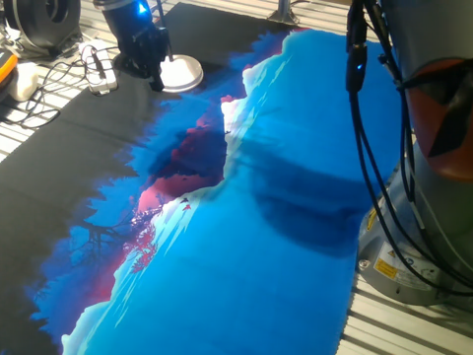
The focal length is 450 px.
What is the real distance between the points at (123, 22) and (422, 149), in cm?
47.9
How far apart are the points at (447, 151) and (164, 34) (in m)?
0.51
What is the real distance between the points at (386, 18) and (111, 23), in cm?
42.2
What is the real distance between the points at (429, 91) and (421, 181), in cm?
21.5
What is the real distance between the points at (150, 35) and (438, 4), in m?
0.46
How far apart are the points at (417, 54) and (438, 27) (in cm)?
3.5
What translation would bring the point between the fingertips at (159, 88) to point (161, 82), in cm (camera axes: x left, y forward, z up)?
-0.5, -1.0, 0.9
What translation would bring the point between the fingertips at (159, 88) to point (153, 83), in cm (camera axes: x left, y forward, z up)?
0.8, -2.4, 0.4
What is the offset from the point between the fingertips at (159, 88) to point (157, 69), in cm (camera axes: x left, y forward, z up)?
0.1, -2.4, 2.9
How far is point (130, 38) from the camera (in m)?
0.75
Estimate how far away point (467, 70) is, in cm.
46.5
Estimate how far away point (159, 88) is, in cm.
82.8
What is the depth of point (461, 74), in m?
0.47
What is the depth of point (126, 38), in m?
0.74
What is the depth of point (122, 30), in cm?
72.7
